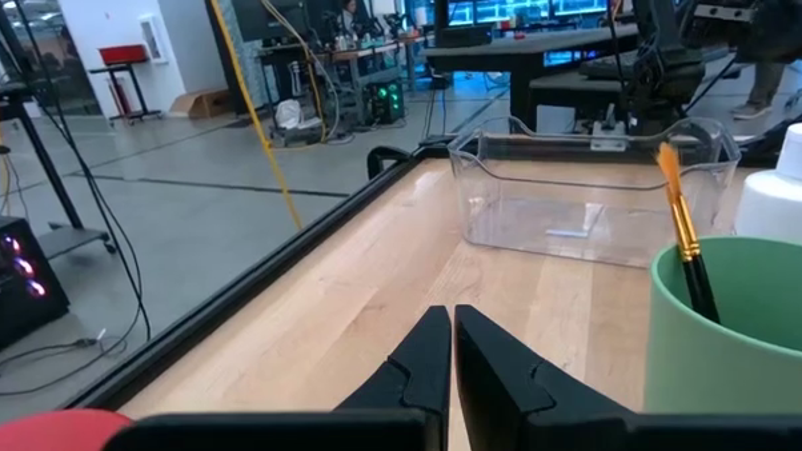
Question: Is the green cup @ (745,366) to your left, gripper-wise?
Answer: no

Question: Suppose you drive the end effector forward by 6 cm. Would you still come up short of the green cup @ (745,366)?
Answer: no

